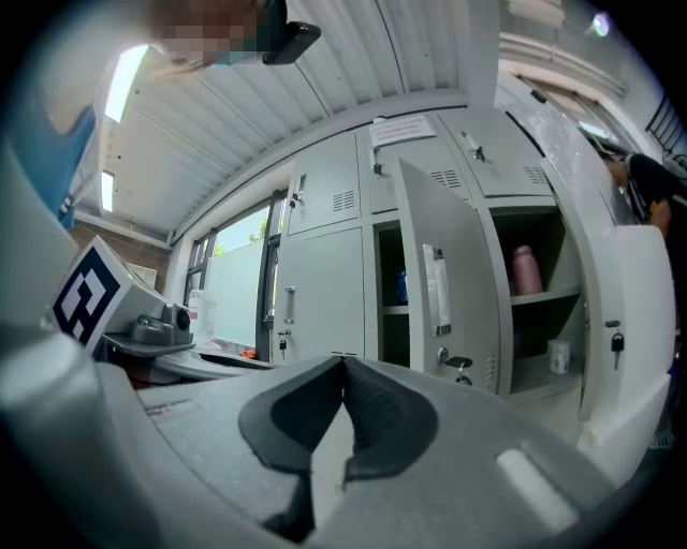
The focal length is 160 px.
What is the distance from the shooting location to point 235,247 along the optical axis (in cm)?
214.2

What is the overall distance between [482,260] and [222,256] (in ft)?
9.539

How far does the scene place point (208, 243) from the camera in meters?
2.485

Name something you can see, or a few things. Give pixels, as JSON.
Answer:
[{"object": "white cup", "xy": [557, 357]}, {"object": "pink bottle", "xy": [525, 269]}]

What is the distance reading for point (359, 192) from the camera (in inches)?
18.04

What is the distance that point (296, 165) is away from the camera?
2.054 ft

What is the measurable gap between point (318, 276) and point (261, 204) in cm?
217.0

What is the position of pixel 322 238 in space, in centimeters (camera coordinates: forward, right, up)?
(47.0, -6.6, 10.6)

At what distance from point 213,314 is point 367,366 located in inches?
62.74

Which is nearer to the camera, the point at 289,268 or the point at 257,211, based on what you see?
the point at 289,268

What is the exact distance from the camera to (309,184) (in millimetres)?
554

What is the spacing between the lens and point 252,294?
1682 mm

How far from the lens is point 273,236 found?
1.669m

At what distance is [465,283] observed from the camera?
0.692 feet

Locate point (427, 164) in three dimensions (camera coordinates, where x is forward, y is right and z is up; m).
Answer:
(0.388, 0.240, 0.319)

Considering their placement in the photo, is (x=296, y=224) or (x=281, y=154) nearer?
(x=296, y=224)

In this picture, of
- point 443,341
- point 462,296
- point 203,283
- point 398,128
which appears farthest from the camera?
point 203,283

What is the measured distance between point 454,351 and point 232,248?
2790 millimetres
